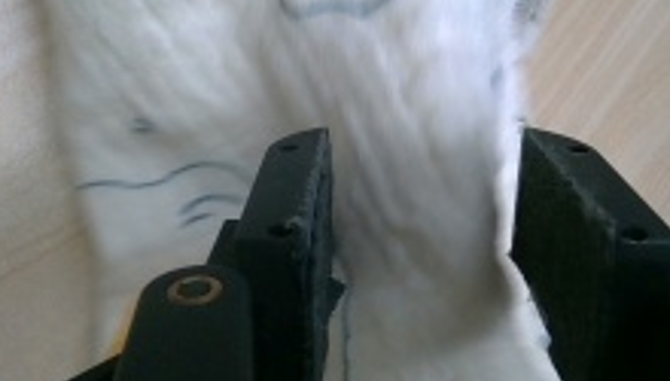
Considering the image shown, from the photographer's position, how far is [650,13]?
230mm

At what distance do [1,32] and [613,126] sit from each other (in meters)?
0.176

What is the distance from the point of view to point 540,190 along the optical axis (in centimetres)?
9.1

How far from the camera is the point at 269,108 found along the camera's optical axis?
0.378 ft

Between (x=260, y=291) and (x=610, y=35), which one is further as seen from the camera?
(x=610, y=35)

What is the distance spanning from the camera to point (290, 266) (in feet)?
0.241

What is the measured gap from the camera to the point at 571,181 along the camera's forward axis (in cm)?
8.1

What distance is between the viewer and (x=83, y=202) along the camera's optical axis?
0.408ft

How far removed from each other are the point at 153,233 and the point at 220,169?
16 millimetres

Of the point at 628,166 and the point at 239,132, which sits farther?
the point at 628,166

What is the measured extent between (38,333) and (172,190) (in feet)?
0.129

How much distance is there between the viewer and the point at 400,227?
101 mm

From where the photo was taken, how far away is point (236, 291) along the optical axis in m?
0.069

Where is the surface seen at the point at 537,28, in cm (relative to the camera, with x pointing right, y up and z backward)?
(6.3, 5.1, -20.1)

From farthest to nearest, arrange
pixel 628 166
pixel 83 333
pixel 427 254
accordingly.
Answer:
1. pixel 628 166
2. pixel 83 333
3. pixel 427 254

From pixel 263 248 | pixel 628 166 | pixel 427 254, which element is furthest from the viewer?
pixel 628 166

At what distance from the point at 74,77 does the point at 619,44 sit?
0.178 metres

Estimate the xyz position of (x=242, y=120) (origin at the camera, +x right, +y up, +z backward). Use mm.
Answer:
(-16, 12, -116)

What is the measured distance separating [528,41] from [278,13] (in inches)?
4.21

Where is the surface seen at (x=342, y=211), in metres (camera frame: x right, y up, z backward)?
(0.001, -0.003, -0.104)

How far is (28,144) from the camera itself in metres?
0.130

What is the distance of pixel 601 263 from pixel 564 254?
0.036 ft

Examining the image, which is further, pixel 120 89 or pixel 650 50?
pixel 650 50
